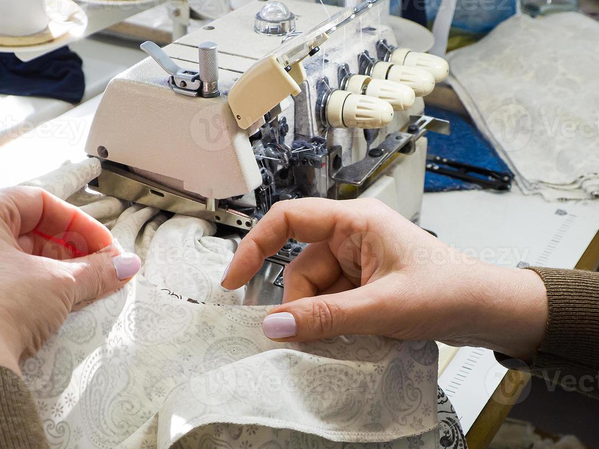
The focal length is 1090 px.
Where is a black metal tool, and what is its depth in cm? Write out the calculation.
Pixel: (470, 173)
Edges: (427, 161), (511, 184)
Apparent size = sqrt((511 - 427)^2 + (184 - 161)^2) = 87 px
Actual size ≈ 8.0 cm
Distance = focal length * actual size / apparent size = 1090 * 8.0 / 87 = 100.2 cm
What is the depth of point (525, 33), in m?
1.098
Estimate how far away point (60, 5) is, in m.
0.784
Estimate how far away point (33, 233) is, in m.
0.662
